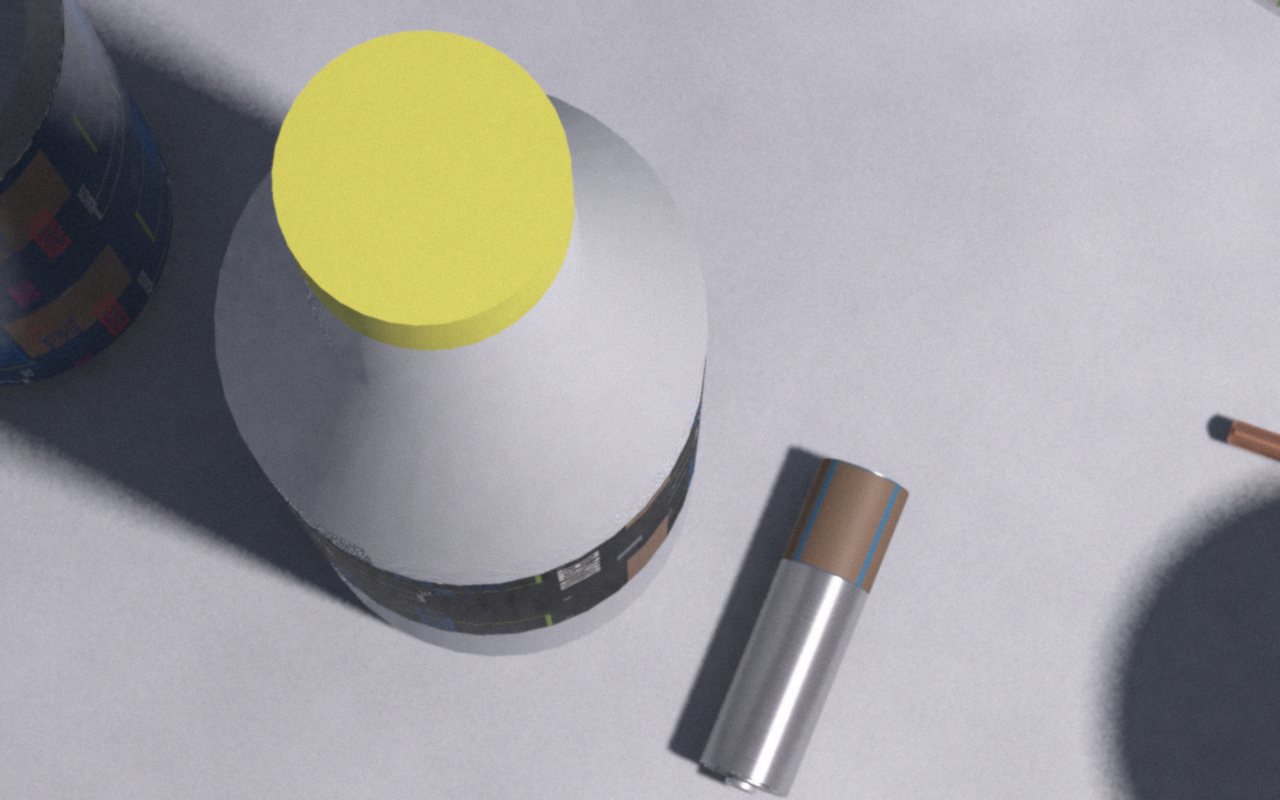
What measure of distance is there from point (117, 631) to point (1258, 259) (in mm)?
184

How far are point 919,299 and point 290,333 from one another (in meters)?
0.19

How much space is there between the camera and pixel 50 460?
2.158 ft

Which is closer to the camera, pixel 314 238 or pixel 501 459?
pixel 314 238

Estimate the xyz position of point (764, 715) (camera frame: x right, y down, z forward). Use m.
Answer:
(0.019, 0.047, 0.638)

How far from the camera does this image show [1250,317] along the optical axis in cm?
66.1

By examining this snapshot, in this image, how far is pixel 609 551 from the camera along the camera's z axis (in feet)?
1.82

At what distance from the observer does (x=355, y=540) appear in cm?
51.7

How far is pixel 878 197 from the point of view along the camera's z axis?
2.177 feet

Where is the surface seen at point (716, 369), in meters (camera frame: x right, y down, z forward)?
(0.012, -0.005, 0.660)

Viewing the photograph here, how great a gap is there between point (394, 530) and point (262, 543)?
0.15 metres

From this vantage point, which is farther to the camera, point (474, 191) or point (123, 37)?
point (123, 37)

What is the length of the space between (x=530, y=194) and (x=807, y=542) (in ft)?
0.73

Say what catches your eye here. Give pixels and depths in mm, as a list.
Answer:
- bottle [467,346]: 448 mm

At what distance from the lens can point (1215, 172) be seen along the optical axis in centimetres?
66.4

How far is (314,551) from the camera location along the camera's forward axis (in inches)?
25.82

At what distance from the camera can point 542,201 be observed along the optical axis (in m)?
0.43

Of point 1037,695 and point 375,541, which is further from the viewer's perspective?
point 1037,695
